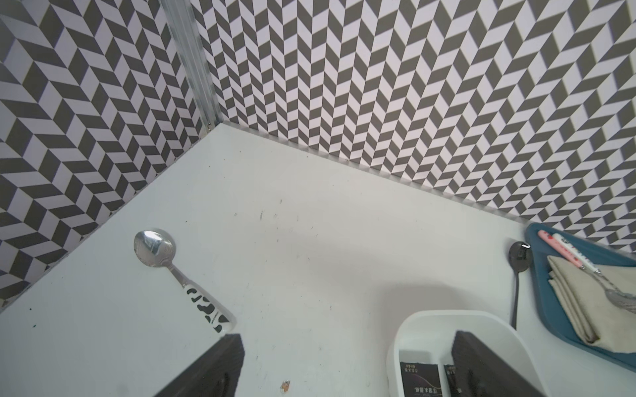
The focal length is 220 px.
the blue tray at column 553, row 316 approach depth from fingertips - 17.8 centimeters
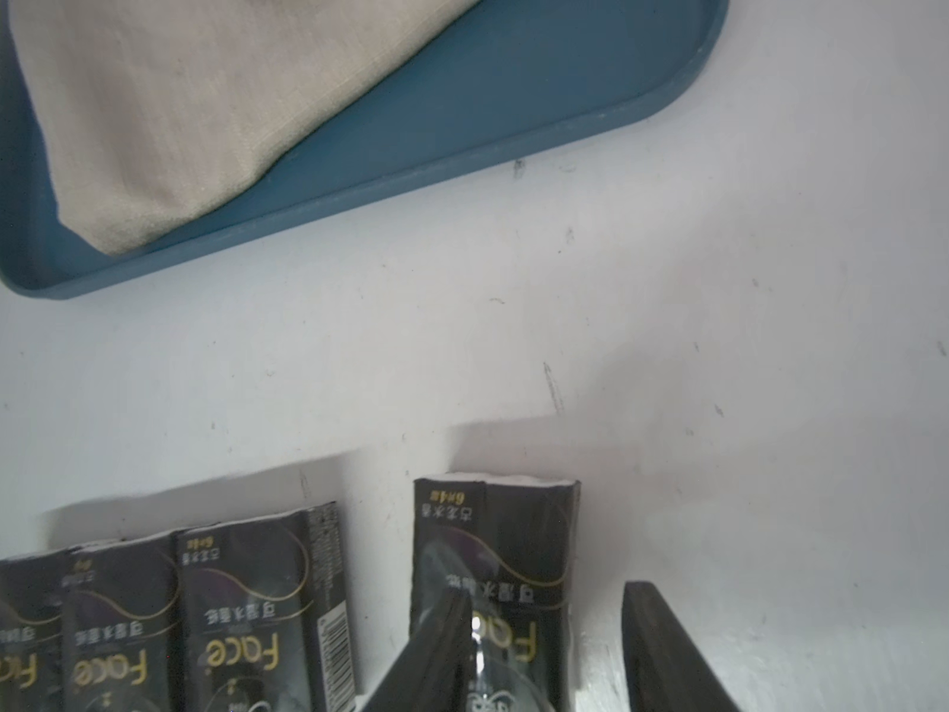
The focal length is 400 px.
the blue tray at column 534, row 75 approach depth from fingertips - 10.5 centimeters
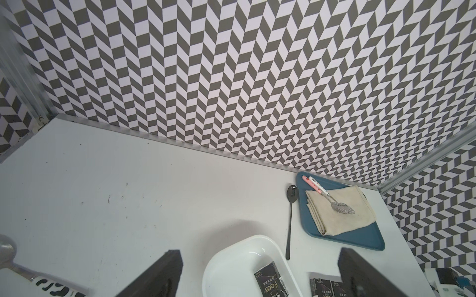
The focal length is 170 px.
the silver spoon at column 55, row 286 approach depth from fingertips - 8.0 centimeters
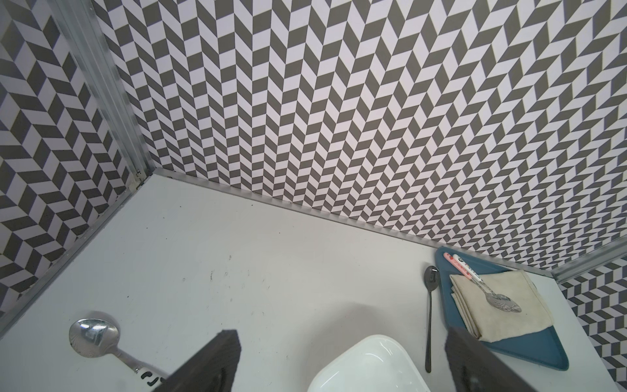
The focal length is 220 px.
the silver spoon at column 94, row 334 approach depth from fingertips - 12.9 centimeters
